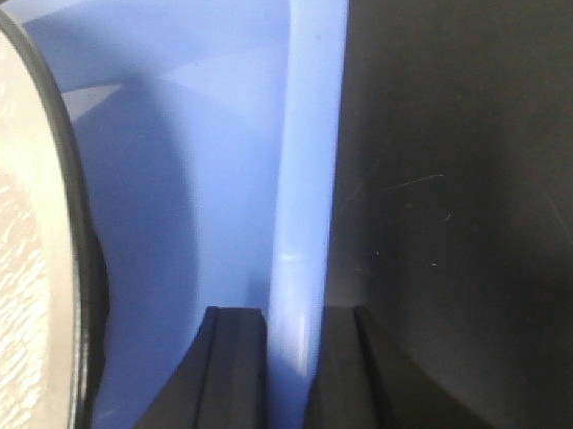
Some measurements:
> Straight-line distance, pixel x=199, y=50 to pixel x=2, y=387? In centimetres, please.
roughly 13.5 cm
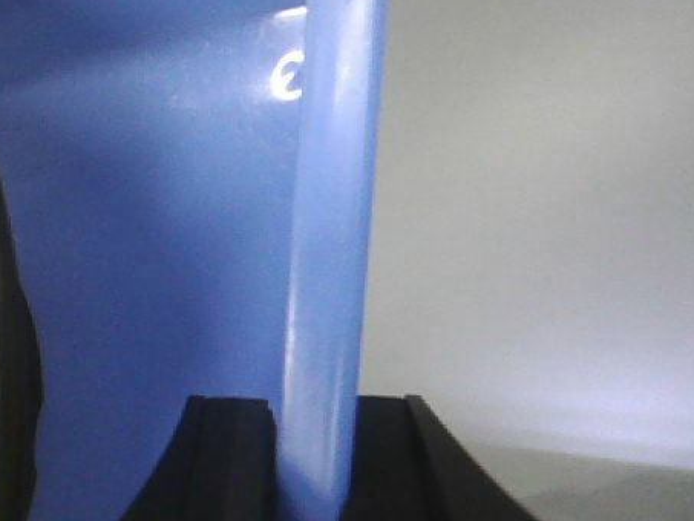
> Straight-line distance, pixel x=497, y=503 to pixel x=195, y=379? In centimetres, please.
roughly 11.6 cm
